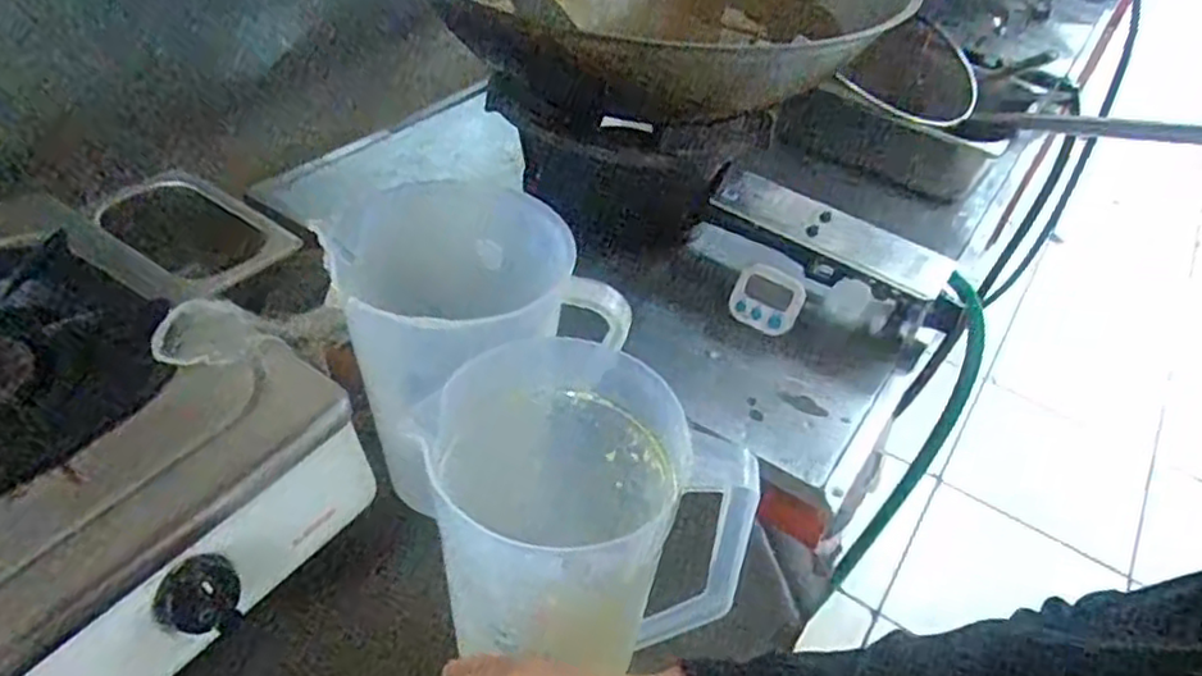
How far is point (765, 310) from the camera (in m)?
0.783
